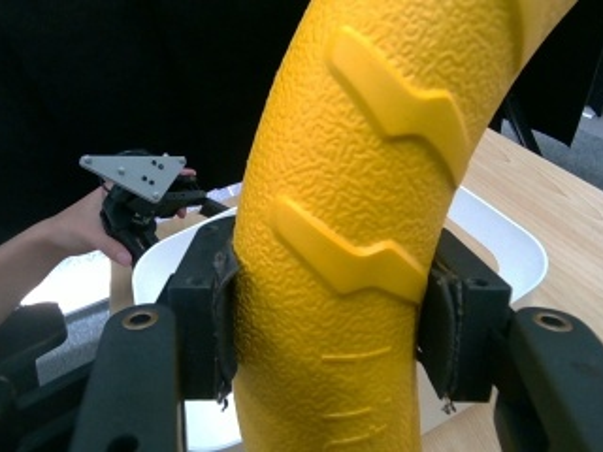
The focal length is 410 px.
Along the viewing direction, how far away is the point at (59, 63)?
Options: 48.0 cm | 103.8 cm
Answer: 103.8 cm
Along the viewing direction, how far away is the point at (76, 27)?
Options: 101.2 cm | 31.3 cm | 181.8 cm | 56.3 cm
Answer: 101.2 cm
How far off is the point at (14, 232) from whoever took this picture?
Options: 253.1 cm | 127.3 cm
Answer: 127.3 cm
Which is farther out, the point at (121, 240) or the point at (434, 232)?
Options: the point at (434, 232) | the point at (121, 240)
Answer: the point at (121, 240)
Let me know whether the point at (321, 343) is farther from the camera than 10 cm.
Options: No | Yes
Answer: No
Checking: how far is the point at (48, 110) from my camera right now?
Options: 57.7 cm | 30.6 cm | 205.3 cm | 108.9 cm
Answer: 108.9 cm
